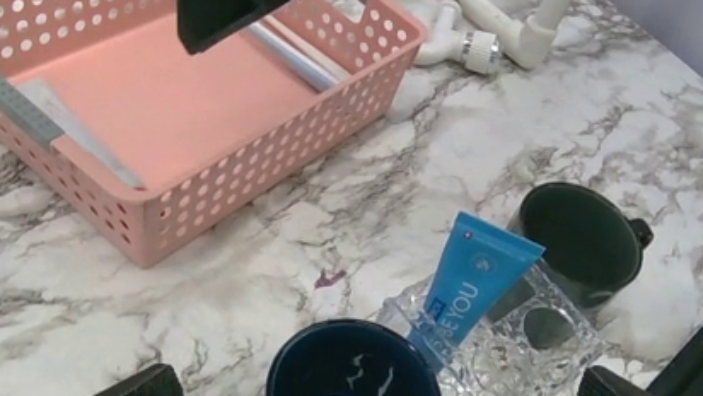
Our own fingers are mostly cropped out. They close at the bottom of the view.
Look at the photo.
How far are the gripper fingertips from the pink basket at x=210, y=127? (in millimeters) Tell me briefly.
=> About 424 millimetres.
Which way to the blue tube from the tool tip, left or right? Answer in a sentence.
=> Pretty sure it's right.
Depth estimate for the blue tube, please. (in millimeters) Answer in a sentence.
=> Its depth is about 340 millimetres.
